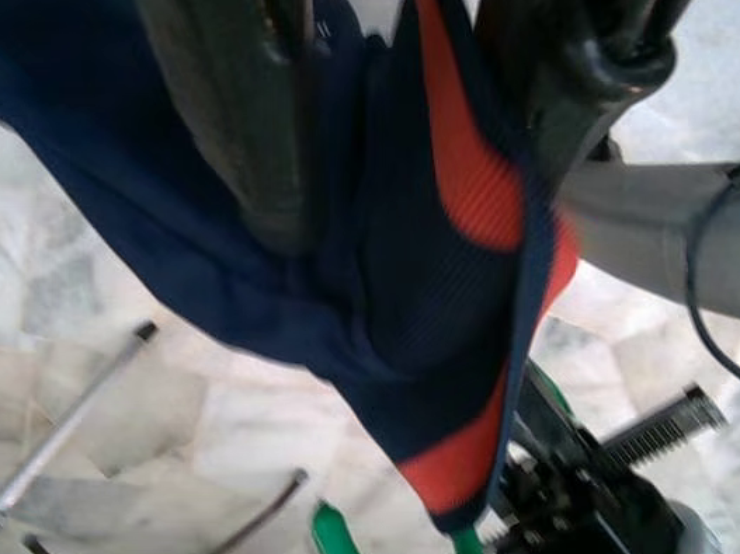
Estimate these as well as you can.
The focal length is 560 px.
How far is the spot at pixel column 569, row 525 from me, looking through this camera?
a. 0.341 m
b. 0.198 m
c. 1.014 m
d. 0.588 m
b.
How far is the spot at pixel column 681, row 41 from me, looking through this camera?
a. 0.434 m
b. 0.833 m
b.
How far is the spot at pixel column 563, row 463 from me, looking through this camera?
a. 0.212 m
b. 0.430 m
a.
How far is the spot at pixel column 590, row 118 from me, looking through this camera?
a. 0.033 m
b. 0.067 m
b.
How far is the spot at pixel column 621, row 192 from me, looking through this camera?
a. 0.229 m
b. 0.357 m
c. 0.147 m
b.
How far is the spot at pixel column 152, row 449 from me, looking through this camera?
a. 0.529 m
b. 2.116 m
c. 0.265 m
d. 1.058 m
d.
